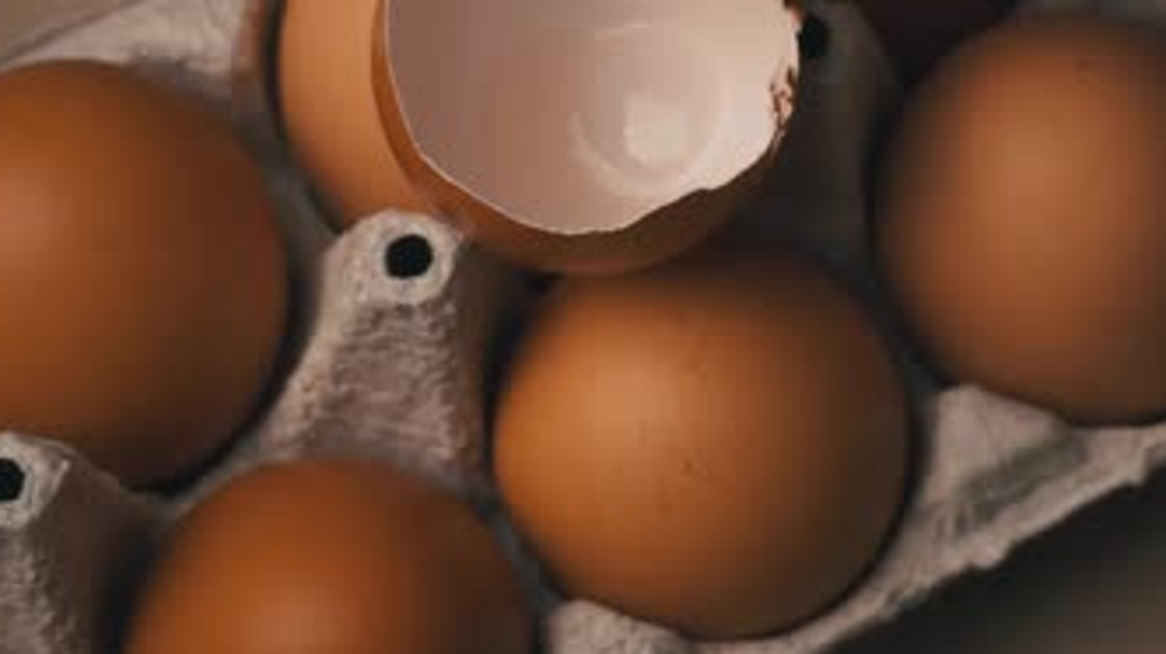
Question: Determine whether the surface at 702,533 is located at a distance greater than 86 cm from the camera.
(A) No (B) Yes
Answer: A

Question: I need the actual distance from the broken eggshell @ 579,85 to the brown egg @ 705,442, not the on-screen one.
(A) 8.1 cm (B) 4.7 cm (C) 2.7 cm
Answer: B

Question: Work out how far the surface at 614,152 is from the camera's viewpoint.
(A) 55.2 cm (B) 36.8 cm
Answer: B

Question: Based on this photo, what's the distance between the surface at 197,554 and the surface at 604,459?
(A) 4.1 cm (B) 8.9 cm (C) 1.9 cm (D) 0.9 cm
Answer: A

